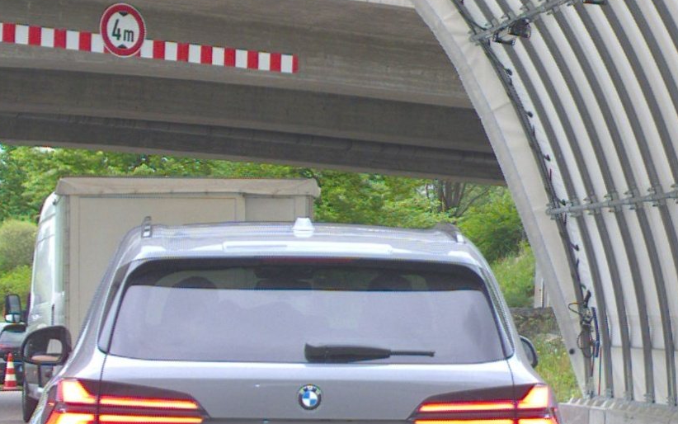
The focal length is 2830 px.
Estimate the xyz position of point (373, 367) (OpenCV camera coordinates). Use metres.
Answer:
(0.11, 0.51, 9.29)

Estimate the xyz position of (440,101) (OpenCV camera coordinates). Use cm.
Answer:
(176, -190, 4920)

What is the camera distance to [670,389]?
25.1 meters

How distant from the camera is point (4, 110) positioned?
49872mm

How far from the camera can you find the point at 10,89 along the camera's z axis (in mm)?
44245

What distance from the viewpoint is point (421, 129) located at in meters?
48.9

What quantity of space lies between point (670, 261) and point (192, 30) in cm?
1643

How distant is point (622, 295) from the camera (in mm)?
26038

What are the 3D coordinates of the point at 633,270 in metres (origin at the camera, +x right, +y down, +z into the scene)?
(2.68, 0.53, 25.64)

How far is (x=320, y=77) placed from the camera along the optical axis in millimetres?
41376

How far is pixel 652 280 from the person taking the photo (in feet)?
82.2

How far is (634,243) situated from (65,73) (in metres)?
20.9

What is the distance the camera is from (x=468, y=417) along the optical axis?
917cm

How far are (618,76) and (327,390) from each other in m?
15.1

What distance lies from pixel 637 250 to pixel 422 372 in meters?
16.3

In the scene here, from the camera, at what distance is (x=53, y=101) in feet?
147
